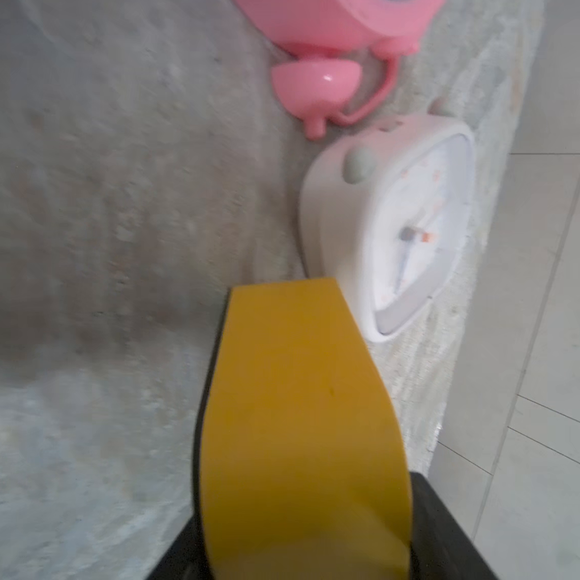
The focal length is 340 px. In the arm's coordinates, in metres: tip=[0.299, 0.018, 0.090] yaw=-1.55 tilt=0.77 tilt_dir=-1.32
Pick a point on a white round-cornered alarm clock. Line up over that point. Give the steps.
White round-cornered alarm clock: at (408, 206)
Spot straight below the gripper: (204, 373)
Error right in the image ≈ 0.093 m
Error up in the image ≈ 0.064 m
Image right, in the arm's axes = (cos(yaw), sin(yaw)) = (cos(-1.55), sin(-1.55)) = (0.021, -1.000)
Image up, in the arm's axes = (-sin(yaw), cos(yaw)) = (1.000, 0.021)
Move = error right · image right + error up · image up = 0.093 · (0.021, -1.000) + 0.064 · (1.000, 0.021) = (0.066, -0.092) m
New position = tip + move = (0.299, 0.018) + (0.066, -0.092) = (0.365, -0.074) m
Distance to move = √(0.066² + (-0.092)²) = 0.113 m
Lined up before moving (within 0.02 m)? 0.113 ≥ 0.02, so no
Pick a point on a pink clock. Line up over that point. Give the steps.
Pink clock: at (324, 13)
Spot straight below the gripper: (204, 373)
Error right in the image ≈ 0.036 m
Error up in the image ≈ 0.123 m
Image right, in the arm's axes = (cos(yaw), sin(yaw)) = (cos(-1.55), sin(-1.55)) = (0.021, -1.000)
Image up, in the arm's axes = (-sin(yaw), cos(yaw)) = (1.000, 0.021)
Move = error right · image right + error up · image up = 0.036 · (0.021, -1.000) + 0.123 · (1.000, 0.021) = (0.124, -0.033) m
New position = tip + move = (0.299, 0.018) + (0.124, -0.033) = (0.423, -0.015) m
Distance to move = √(0.124² + (-0.033)²) = 0.128 m
Lined up before moving (within 0.02 m)? 0.128 ≥ 0.02, so no
